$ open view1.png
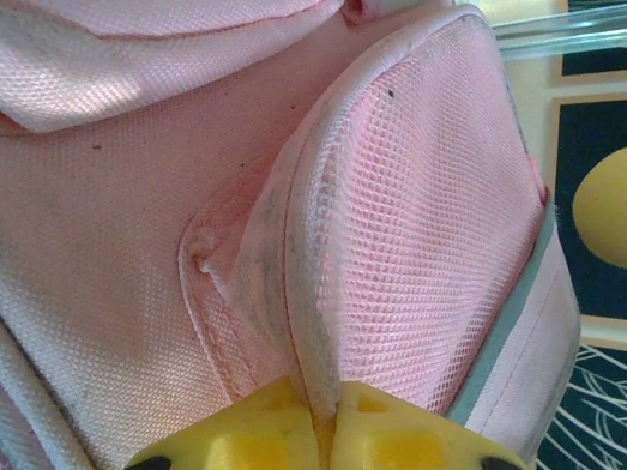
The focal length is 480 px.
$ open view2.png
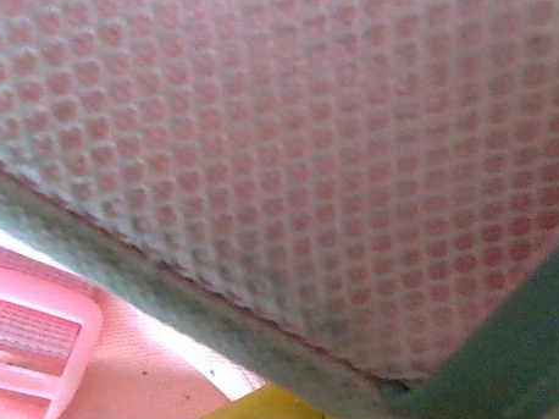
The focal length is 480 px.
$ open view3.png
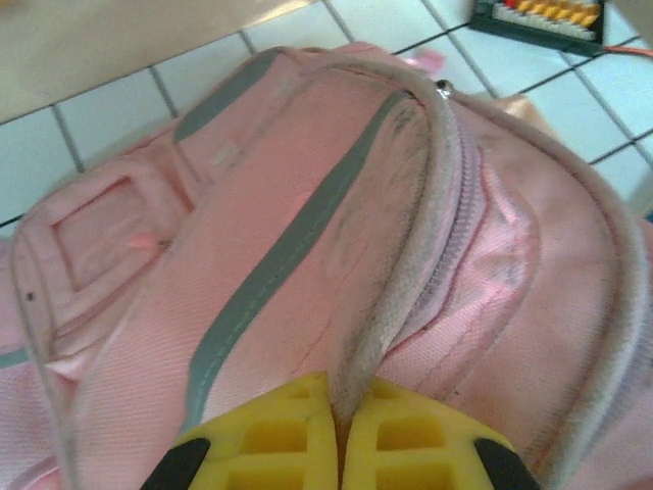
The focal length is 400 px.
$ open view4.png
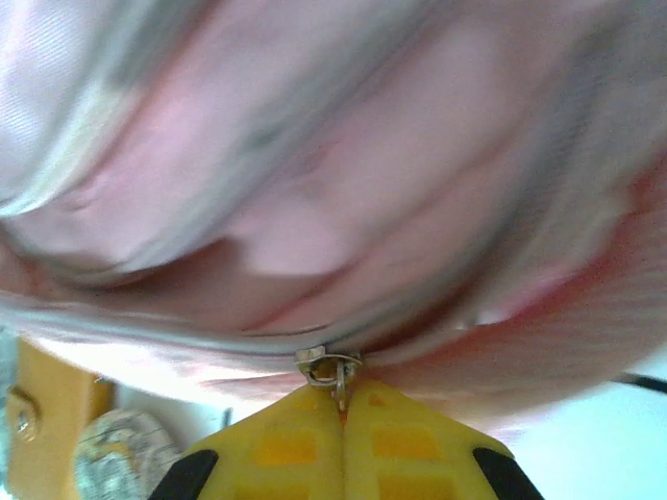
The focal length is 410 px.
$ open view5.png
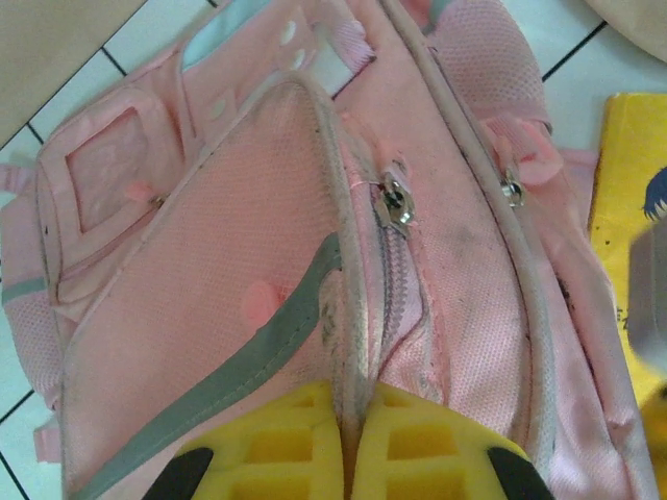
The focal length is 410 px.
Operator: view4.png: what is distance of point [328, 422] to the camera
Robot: 7.1 centimeters.
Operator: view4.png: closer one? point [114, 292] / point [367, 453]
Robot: Point [367, 453].
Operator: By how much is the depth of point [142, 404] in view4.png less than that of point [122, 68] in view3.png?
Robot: 17.9 centimeters.
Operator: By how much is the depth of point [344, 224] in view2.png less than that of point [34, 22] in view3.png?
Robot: 24.9 centimeters.
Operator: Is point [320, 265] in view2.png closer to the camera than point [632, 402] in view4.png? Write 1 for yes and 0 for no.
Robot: 1
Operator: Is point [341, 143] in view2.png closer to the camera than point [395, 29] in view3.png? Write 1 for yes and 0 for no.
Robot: 1
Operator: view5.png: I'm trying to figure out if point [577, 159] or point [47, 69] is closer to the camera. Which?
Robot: Point [577, 159].
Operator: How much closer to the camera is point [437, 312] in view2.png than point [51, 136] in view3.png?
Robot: 31.2 centimeters.
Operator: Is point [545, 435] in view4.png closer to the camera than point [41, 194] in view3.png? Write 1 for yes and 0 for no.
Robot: 1
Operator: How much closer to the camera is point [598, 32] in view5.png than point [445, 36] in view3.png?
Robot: 13.9 centimeters.
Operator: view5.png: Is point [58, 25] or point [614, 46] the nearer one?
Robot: Point [614, 46].
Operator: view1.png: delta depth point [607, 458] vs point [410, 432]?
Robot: 57.6 centimeters.
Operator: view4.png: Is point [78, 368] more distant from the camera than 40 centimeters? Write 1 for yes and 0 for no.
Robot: 0
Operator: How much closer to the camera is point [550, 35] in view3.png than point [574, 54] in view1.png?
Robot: 28.4 centimeters.
